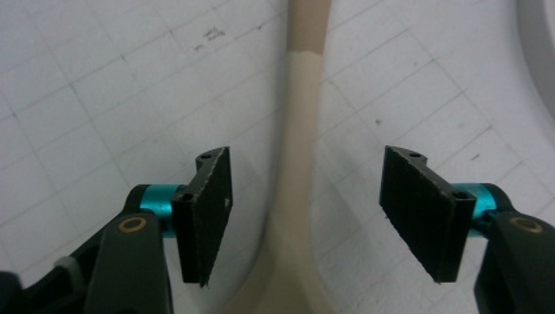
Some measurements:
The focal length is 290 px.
Estimate how far the spot at pixel (130, 88) lies from the spot at pixel (139, 151) in the physical scene. A rough figure will do.

3 cm

Estimate the camera's range to the spot at pixel (299, 194).
A) 16 cm
B) 11 cm

B)

Give the depth of the spot at pixel (267, 148) relative to the camera.
A) 12 cm
B) 26 cm
C) 5 cm

A)

Compute the depth of the spot at pixel (130, 88) in camera coordinates.
A) 6 cm
B) 12 cm

B)

How far is it from the spot at pixel (267, 148) over to the spot at pixel (299, 194)?
A) 1 cm
B) 2 cm

B)

How distant is the spot at pixel (317, 102) from the spot at pixel (533, 71)?
A) 1 cm
B) 10 cm
C) 5 cm
D) 3 cm

B)

From where this photo was taken, how far away is the spot at pixel (376, 262)?
A) 11 cm
B) 6 cm

A)

Camera-to-spot at pixel (533, 71) range?
A) 3 cm
B) 13 cm
C) 6 cm

B)

